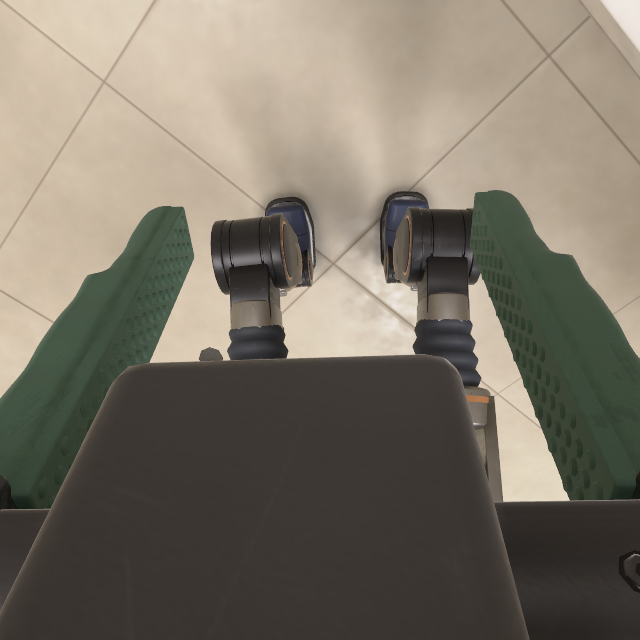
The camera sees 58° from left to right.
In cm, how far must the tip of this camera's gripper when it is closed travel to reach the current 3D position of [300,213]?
107.6

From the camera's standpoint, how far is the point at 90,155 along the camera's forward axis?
1.21 meters

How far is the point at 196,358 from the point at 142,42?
758 millimetres

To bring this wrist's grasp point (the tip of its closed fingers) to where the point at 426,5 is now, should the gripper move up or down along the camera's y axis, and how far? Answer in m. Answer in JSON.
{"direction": "up", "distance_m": 0.536}

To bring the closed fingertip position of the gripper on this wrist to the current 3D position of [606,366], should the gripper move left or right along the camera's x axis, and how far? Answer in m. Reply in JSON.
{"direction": "right", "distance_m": 0.045}

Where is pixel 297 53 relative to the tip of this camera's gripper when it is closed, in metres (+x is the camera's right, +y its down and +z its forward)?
(-0.045, -0.474, 0.919)

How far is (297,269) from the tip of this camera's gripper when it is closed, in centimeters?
80.1

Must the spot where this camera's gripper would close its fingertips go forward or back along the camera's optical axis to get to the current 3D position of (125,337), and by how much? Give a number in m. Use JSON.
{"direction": "back", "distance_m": 0.047}

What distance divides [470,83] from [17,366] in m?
1.32

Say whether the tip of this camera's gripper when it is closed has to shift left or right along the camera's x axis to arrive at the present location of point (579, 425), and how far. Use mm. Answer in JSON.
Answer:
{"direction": "right", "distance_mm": 38}

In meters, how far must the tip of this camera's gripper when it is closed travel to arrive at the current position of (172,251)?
0.04

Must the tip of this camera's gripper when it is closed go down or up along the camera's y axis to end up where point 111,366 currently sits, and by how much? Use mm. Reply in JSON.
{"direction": "down", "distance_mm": 36}

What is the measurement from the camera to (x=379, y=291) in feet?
4.54

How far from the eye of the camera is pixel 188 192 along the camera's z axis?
1250mm

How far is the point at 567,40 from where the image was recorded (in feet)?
3.48

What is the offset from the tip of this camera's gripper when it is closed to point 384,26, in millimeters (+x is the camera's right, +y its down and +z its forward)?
(115, -509, 889)

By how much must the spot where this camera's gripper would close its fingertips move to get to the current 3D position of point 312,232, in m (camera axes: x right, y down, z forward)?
(-0.019, -0.167, 1.112)

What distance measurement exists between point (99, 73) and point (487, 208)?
116.2 centimetres

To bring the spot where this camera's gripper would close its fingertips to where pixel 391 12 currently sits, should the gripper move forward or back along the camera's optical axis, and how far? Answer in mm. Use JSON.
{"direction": "forward", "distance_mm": 876}

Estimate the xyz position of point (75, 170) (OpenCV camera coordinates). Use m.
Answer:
(-0.520, -0.318, 1.228)
